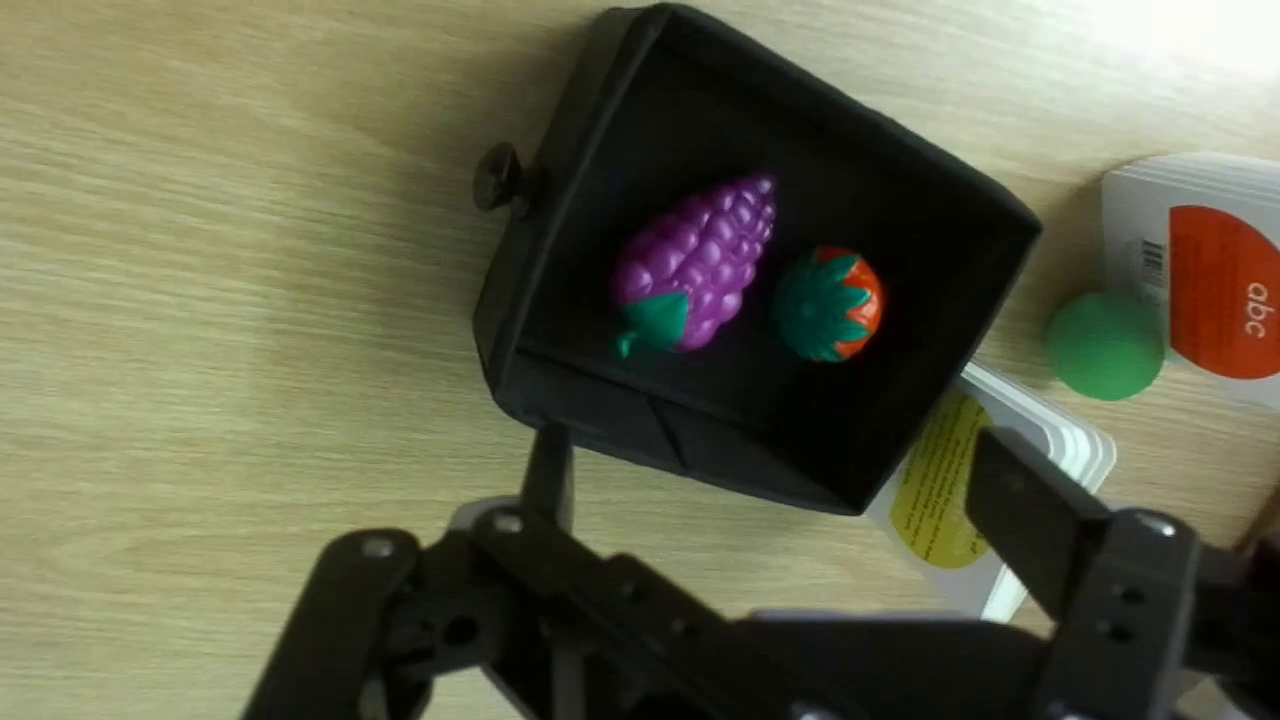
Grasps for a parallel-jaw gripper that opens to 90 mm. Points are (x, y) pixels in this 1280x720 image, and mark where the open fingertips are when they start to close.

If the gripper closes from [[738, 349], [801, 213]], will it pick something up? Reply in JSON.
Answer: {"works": false, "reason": "misses"}

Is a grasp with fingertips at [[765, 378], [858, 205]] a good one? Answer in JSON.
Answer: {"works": true}

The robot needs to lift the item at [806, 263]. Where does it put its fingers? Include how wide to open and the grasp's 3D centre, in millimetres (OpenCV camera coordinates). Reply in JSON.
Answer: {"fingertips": [[791, 362], [851, 230]], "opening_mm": 61, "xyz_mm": [76, -27, 310]}

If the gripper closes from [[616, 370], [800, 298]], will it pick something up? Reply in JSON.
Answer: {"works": false, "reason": "slips"}

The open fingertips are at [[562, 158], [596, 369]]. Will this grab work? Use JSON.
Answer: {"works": false, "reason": "slips"}

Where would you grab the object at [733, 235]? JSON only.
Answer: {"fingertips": [[589, 292], [786, 221]]}

